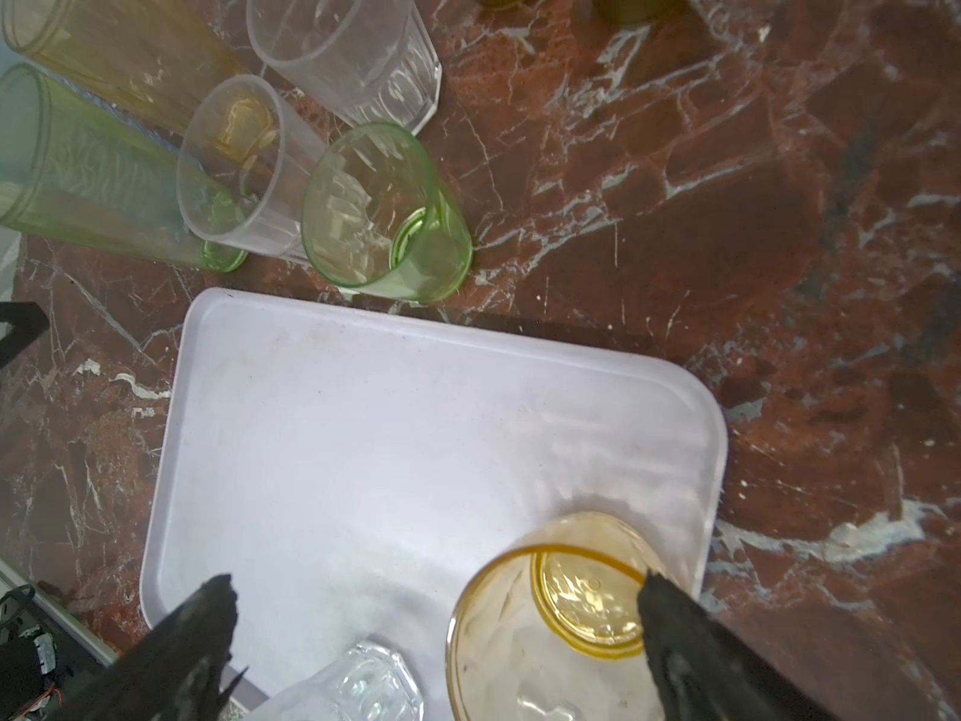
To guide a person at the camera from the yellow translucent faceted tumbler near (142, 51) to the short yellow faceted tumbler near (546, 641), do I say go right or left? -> right
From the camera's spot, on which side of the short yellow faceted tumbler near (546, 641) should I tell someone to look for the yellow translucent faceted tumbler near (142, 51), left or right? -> left
